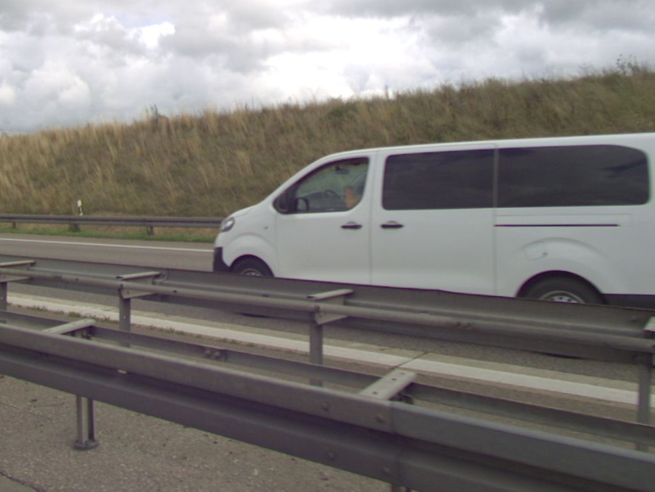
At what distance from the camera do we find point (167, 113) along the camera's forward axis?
1524 inches

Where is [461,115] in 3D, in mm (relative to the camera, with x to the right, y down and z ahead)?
(5189, -5094, 28716)

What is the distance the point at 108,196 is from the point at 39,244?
13283mm

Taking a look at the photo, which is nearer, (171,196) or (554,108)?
(554,108)

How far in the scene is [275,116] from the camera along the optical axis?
34.5 metres

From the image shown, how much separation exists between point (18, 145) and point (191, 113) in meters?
14.8

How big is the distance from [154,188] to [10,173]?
45.5ft

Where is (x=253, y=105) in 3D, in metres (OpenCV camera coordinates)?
(-3.94, -7.15, 36.05)

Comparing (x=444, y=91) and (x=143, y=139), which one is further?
(x=143, y=139)

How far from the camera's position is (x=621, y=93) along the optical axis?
2622 cm

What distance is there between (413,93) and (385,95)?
2.35m

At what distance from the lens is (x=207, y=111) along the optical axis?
3745 centimetres

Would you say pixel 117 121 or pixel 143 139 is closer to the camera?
pixel 143 139

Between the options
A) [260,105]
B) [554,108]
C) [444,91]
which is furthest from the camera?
[260,105]

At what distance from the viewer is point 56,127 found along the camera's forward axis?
4355 centimetres

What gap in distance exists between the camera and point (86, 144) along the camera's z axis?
135 ft

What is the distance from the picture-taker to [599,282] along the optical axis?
6.08 meters

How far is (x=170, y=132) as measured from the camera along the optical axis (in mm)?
38049

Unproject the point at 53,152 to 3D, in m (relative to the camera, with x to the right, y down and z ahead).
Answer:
(-17.03, -5.60, 40.93)

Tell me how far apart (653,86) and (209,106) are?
2091 centimetres

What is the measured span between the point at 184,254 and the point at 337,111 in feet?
56.6

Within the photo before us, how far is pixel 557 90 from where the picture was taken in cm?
2786

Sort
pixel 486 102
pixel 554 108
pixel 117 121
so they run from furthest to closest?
pixel 117 121, pixel 486 102, pixel 554 108
